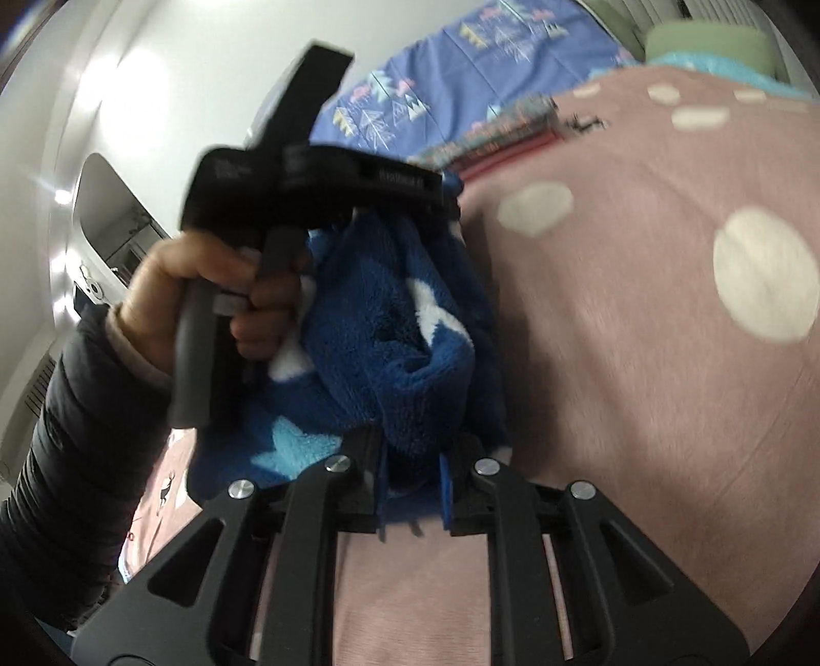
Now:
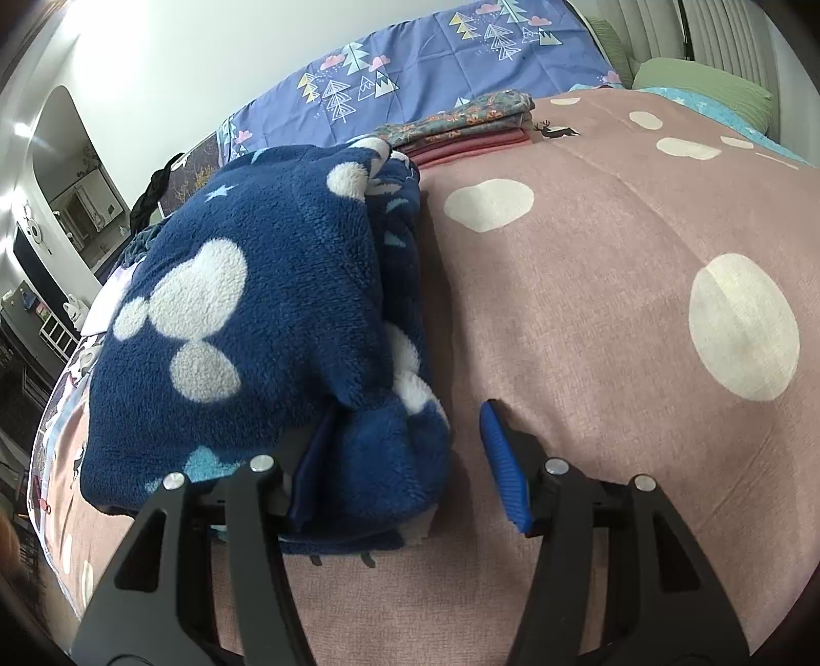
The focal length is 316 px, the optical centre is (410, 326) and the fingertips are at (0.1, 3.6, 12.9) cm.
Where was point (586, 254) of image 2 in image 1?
[621, 237]
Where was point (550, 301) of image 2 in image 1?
[595, 284]
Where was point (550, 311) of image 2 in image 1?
[596, 292]
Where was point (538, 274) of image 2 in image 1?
[584, 263]
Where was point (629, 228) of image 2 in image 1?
[654, 206]
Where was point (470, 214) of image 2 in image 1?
[519, 221]
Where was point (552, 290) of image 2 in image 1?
[596, 274]
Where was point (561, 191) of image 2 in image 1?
[593, 183]
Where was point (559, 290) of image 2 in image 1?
[602, 273]
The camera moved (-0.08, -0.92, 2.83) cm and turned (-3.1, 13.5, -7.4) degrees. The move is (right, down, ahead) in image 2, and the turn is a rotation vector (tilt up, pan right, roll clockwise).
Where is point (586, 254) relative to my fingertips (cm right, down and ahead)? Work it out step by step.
Match in image 1: (621, 237)
Lens distortion: too large to triangulate
Depth ~ 14.6 cm
Right of the camera ~ 9.3 cm
Down from the camera ~ -3.8 cm
From the fingertips = (right, down, depth) - fingertips = (9.3, -3.8, 14.6) - (0.1, 3.6, 12.9) = (9.2, -7.4, 1.7) cm
Between the fingers? no
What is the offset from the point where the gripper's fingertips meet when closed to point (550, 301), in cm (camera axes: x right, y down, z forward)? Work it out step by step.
Match in image 1: (595, 284)
Lens distortion: too large to triangulate
Depth ~ 13.9 cm
Right of the camera ~ 6.6 cm
Down from the camera ~ -1.2 cm
From the fingertips = (right, down, depth) - fingertips = (6.6, -1.2, 13.9) - (0.1, 3.6, 12.9) = (6.5, -4.8, 1.0) cm
Between the fingers? no
